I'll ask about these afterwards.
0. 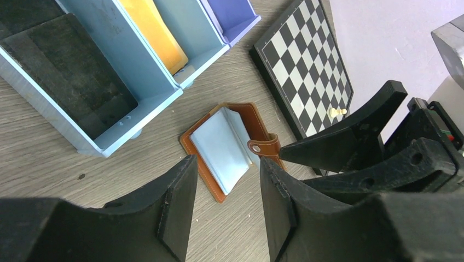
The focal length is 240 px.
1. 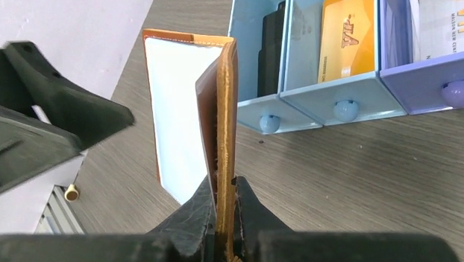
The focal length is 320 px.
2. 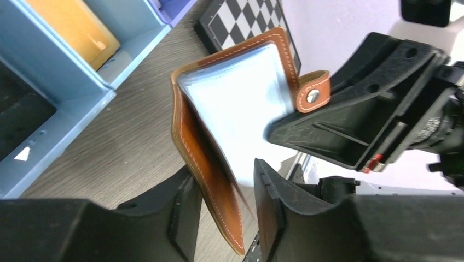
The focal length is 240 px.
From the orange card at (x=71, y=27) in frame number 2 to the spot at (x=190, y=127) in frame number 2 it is 13.2 centimetres.
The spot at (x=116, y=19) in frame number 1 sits 68.4 centimetres from the camera.
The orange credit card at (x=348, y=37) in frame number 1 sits 29.1 centimetres from the camera.
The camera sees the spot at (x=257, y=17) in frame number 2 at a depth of 44.6 centimetres.
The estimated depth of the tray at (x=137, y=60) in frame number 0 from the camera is 18.4 centimetres.
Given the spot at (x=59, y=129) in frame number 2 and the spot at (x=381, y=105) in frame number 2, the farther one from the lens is the spot at (x=381, y=105) in frame number 2.
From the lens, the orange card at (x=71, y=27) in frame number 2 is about 17.0 centimetres away.
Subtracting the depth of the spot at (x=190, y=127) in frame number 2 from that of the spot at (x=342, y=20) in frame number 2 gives 49.1 centimetres.
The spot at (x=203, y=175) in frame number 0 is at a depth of 28.6 centimetres.
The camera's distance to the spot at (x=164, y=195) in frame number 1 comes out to 43.9 centimetres.
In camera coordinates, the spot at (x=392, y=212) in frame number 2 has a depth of 3.2 centimetres.
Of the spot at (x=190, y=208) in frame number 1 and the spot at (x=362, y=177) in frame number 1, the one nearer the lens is the spot at (x=190, y=208) in frame number 1.
